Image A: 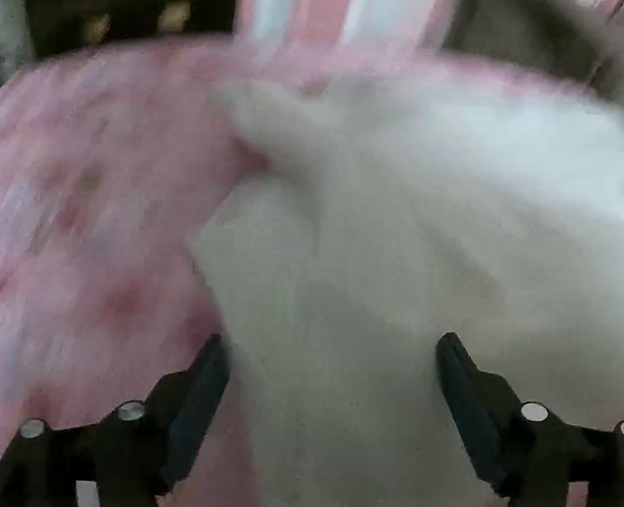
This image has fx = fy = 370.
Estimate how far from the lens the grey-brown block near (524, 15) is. around 24.5 in
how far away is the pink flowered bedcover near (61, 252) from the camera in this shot around 8.3 in
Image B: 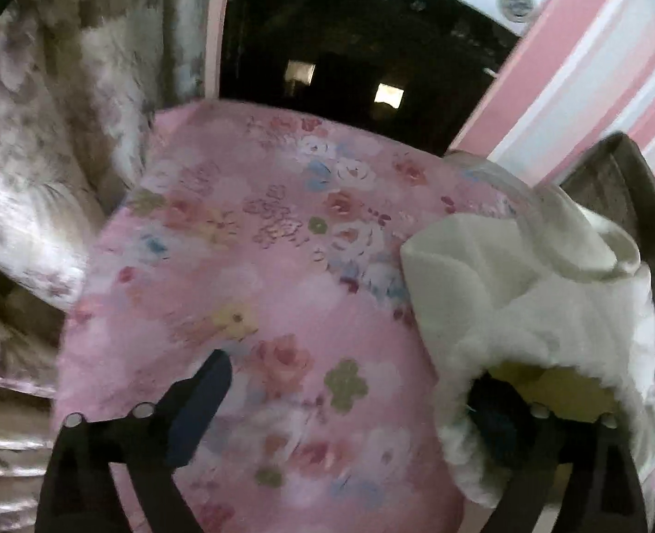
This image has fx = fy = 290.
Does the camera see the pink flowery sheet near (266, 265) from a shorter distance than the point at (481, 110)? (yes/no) yes
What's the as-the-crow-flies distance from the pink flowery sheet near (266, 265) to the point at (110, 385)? around 4.9 in
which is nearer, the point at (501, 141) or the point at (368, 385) the point at (368, 385)
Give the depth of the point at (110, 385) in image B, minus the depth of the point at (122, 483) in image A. 2.4 in
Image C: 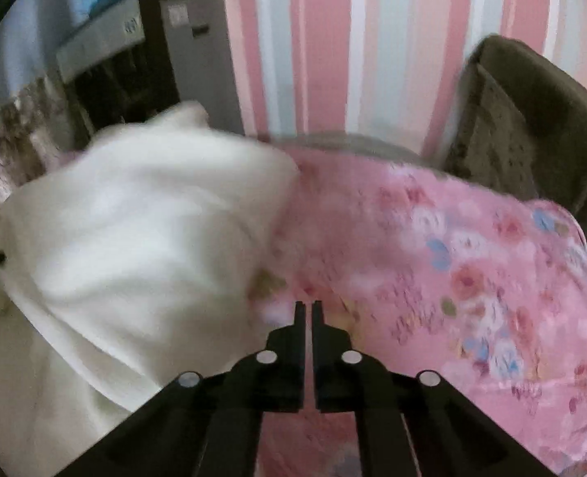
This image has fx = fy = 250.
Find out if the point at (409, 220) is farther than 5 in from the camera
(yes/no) yes
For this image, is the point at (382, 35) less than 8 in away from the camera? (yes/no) no
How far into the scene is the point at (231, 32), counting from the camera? around 20.2 in
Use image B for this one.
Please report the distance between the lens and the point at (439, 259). around 6.8 in
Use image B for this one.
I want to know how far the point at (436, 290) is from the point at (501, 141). around 30.2 in
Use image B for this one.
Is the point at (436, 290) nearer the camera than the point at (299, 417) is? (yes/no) no
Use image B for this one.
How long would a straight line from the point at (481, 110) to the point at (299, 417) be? around 31.4 in
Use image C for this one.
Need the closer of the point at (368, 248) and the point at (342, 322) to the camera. the point at (342, 322)
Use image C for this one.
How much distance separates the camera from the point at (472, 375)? around 4.6 in
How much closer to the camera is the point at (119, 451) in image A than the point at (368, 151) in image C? 23.5 in
